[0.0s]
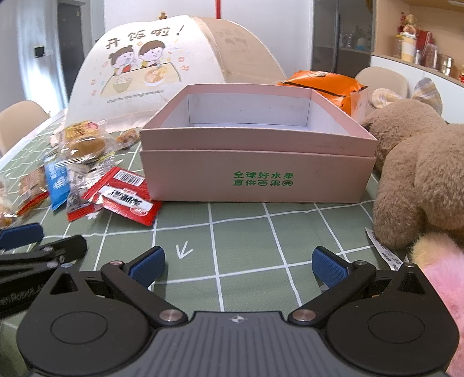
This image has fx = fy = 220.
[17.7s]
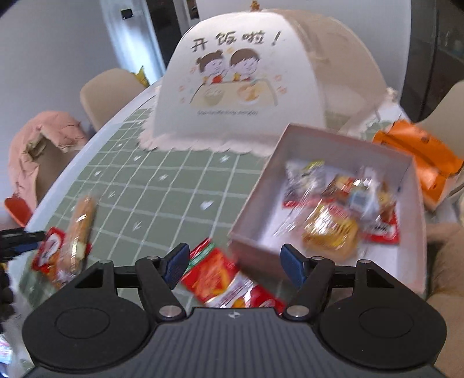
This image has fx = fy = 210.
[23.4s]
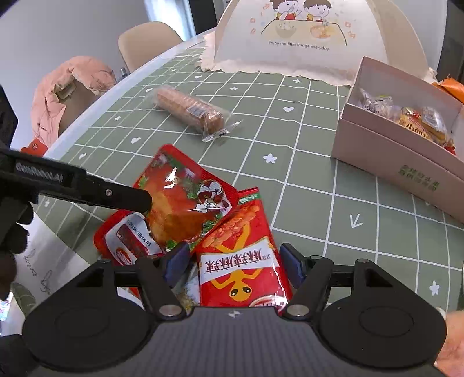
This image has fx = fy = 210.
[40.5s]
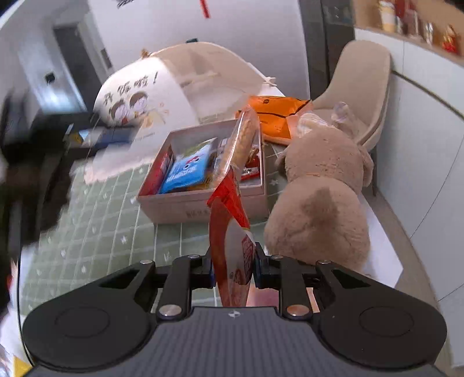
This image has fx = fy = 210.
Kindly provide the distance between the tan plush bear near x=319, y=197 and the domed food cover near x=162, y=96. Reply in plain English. The distance from the tan plush bear near x=319, y=197 to the domed food cover near x=162, y=96 is 0.461 m.
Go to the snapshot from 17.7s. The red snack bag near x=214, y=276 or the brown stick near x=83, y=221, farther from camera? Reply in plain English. Measured from the camera, the farther of the red snack bag near x=214, y=276 and the brown stick near x=83, y=221 is the brown stick.
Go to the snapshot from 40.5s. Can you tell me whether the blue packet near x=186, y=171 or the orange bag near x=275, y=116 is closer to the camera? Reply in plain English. Looking at the blue packet near x=186, y=171 and the orange bag near x=275, y=116, the camera sits closer to the blue packet.
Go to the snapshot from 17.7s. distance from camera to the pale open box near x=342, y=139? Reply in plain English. Along the camera's viewing axis, the pale open box near x=342, y=139 is 0.268 m out.
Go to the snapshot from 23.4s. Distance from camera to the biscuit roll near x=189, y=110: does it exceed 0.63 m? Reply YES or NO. NO
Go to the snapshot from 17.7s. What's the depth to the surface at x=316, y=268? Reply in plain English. From the lens, the surface at x=316, y=268 is about 0.084 m away.
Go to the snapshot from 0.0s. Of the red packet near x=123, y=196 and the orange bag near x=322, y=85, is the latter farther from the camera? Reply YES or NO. YES
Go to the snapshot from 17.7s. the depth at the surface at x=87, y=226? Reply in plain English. Relative to the camera, the surface at x=87, y=226 sits at a depth of 0.301 m.
